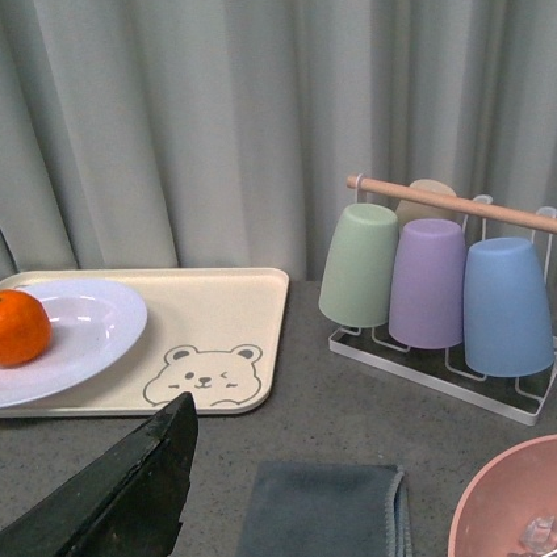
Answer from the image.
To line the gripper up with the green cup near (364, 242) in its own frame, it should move 0.3 cm to the left and 13.6 cm down.
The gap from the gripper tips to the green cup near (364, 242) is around 39.0 cm.
